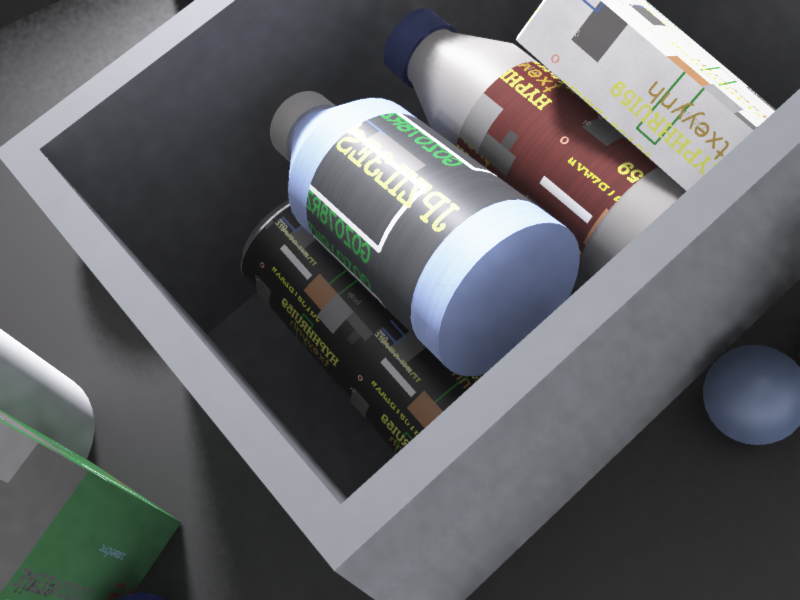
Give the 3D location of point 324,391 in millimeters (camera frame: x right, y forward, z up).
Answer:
(-37, 449, -45)

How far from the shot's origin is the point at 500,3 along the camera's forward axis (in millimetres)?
457

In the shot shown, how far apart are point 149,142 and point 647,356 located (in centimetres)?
20.8

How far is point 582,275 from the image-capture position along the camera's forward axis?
0.434 m

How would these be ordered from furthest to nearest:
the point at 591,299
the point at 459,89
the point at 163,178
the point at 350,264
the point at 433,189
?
the point at 163,178 > the point at 459,89 > the point at 350,264 > the point at 433,189 > the point at 591,299

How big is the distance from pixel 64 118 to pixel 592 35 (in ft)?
0.624

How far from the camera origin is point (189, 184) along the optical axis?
1.283 feet

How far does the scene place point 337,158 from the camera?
322 mm

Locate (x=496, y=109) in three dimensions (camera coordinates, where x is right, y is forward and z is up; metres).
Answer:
(0.036, 0.338, 0.071)

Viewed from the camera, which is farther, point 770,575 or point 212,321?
point 212,321

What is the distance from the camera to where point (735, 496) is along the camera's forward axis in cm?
39.7

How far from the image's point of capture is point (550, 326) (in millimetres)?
263

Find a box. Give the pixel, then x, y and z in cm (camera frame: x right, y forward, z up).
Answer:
(646, 81), at (8.3, 30.6, 7.3)

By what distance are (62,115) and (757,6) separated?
0.970 feet

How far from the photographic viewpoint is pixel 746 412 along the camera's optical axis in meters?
0.375

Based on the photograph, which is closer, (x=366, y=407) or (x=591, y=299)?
(x=591, y=299)

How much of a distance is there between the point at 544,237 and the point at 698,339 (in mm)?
113

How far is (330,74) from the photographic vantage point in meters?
0.406
